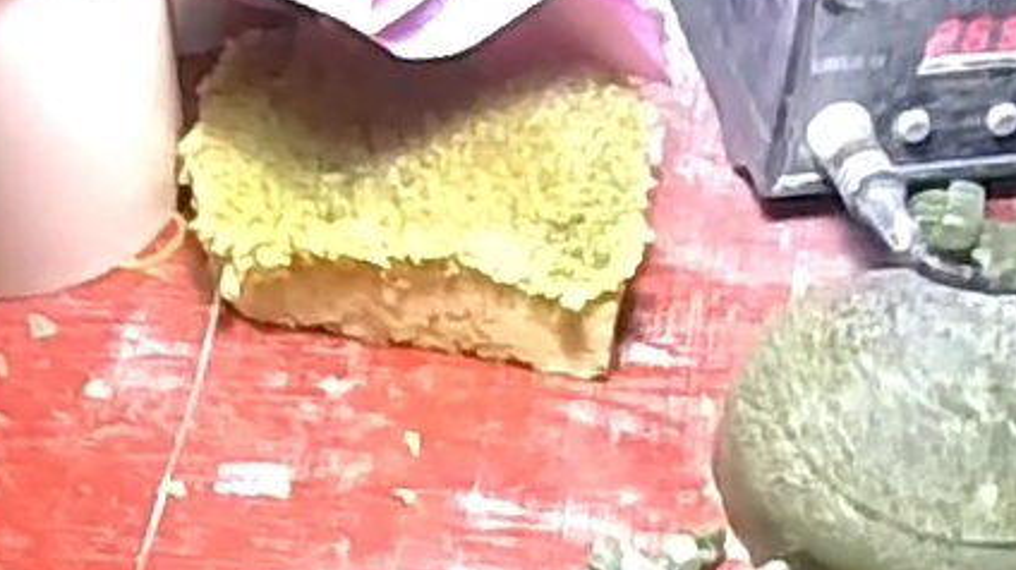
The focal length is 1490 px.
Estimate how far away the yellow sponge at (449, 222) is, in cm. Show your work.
Edges: (178, 149), (652, 234)
True size ≈ 14.0 cm
Size in the image = sqrt((652 - 178)^2 + (234 - 149)^2) = 482 px
Distance from the camera = focal length * true size / size in the image = 1490 * 14.0 / 482 = 43.3 cm
